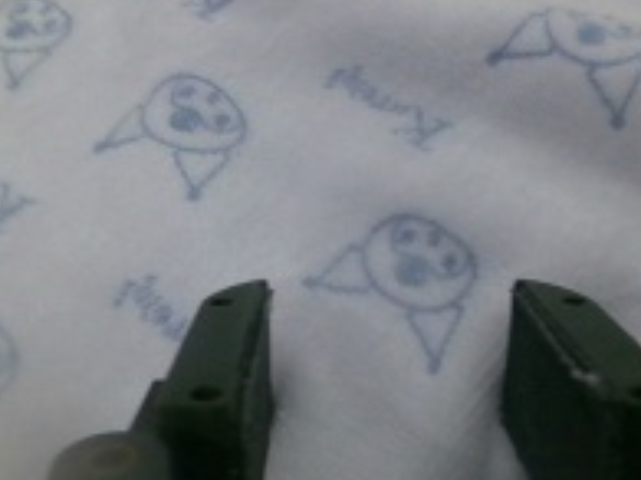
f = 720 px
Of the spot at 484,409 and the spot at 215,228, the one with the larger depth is the spot at 215,228.
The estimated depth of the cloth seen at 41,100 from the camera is 165 mm.
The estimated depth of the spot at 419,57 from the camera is 149 mm.
